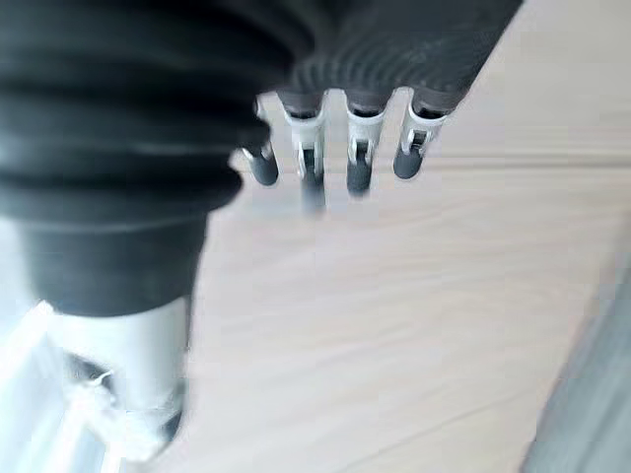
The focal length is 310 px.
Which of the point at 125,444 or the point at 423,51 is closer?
the point at 423,51

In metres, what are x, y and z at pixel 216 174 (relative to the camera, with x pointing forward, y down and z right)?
(0.055, -0.013, -0.015)

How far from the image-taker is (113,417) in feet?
0.368

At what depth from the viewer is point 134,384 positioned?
7.3 centimetres

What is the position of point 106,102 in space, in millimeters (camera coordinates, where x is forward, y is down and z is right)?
(39, -18, -24)

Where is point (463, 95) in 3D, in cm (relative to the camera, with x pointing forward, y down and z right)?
(12.1, -6.0, 6.3)

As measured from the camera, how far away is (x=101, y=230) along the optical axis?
0.152 ft

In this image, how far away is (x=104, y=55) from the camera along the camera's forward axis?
0.036 m

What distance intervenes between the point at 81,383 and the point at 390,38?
0.099 metres

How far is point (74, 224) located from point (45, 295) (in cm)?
2.2

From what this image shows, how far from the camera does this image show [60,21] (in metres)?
0.031

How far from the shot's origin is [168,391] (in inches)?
3.22

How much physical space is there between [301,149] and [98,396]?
117mm

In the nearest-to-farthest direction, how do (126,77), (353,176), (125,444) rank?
(126,77)
(125,444)
(353,176)

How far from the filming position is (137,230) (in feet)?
0.162

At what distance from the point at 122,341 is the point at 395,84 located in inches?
3.43

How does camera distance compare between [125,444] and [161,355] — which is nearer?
[161,355]

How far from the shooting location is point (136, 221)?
0.048 m

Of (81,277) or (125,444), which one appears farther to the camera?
(125,444)

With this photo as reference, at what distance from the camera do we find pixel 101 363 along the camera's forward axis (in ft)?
0.214

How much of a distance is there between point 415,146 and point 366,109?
0.170 ft

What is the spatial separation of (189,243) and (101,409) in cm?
6.0

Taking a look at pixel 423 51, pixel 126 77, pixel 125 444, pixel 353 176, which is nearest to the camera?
pixel 126 77
